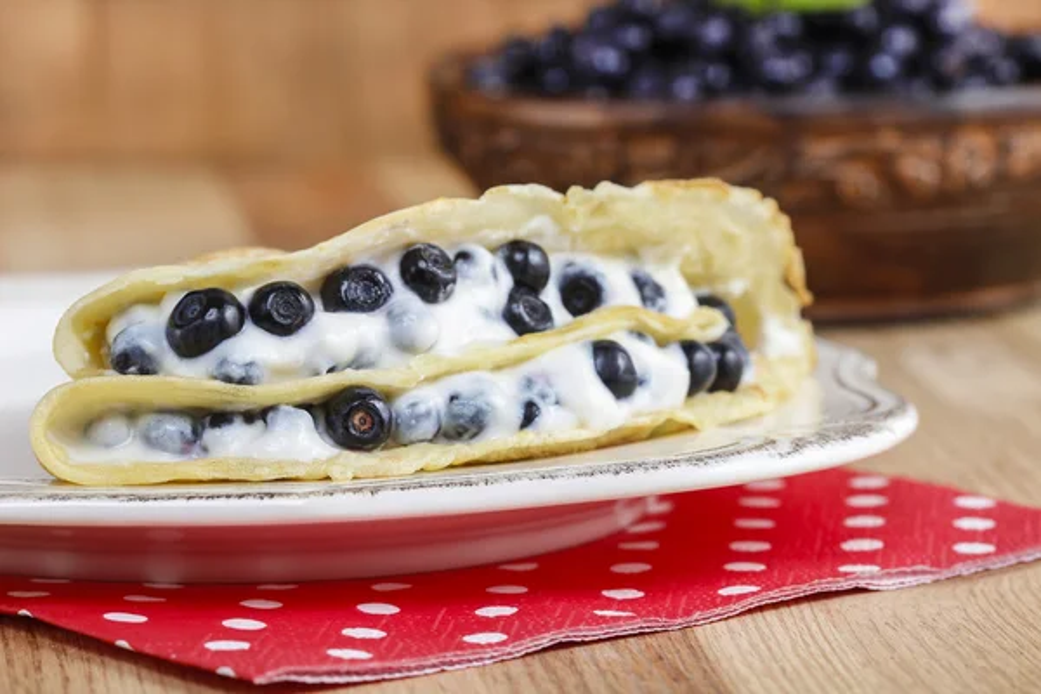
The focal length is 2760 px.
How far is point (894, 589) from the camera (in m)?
0.417
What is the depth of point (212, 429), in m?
0.407
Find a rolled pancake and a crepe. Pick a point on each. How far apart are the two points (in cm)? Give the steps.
Rolled pancake: pixel (399, 460), depth ≈ 40.8 cm
Crepe: pixel (504, 216), depth ≈ 42.8 cm
Gap in the image plane ≈ 4.0 cm
Depth gap = 42.8 − 40.8 = 2.0 cm
Straight-line distance = √(gap in the image plane² + depth gap²) = √(4.0² + 2.0²) = 4.5 cm
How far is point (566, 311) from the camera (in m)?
0.437
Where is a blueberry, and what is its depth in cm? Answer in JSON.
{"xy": [203, 321], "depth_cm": 40.6}
